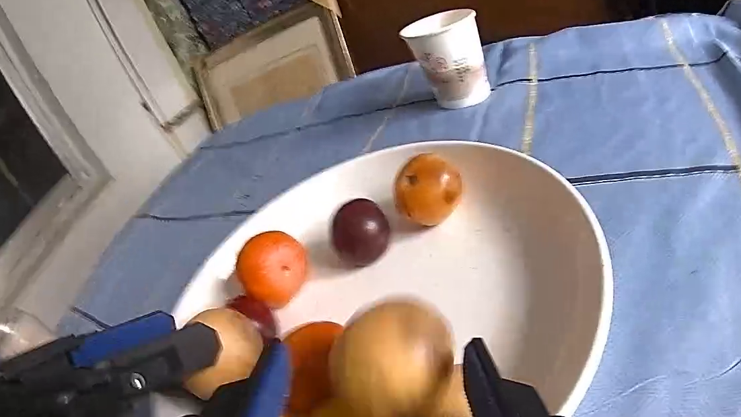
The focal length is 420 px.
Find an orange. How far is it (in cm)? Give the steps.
Location: (272, 262)
Edges: (241, 248), (301, 285)
Apparent span = sqrt((301 - 241)**2 + (285 - 248)**2) = 70 px
Physical span ~ 4.2 cm
Depth = focal length * physical span / apparent span = 420 * 4.2 / 70 = 25.2 cm
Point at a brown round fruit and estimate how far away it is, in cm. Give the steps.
Location: (359, 226)
Edges: (360, 198), (360, 265)
Apparent span = 265 - 198 = 67 px
Physical span ~ 4.0 cm
Depth = focal length * physical span / apparent span = 420 * 4.0 / 67 = 25.1 cm
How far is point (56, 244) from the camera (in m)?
1.023
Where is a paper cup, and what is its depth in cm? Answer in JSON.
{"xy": [444, 43], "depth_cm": 33.1}
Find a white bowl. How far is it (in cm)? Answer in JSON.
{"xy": [515, 268], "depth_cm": 20.8}
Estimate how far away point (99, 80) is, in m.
1.125
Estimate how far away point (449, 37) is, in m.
0.328
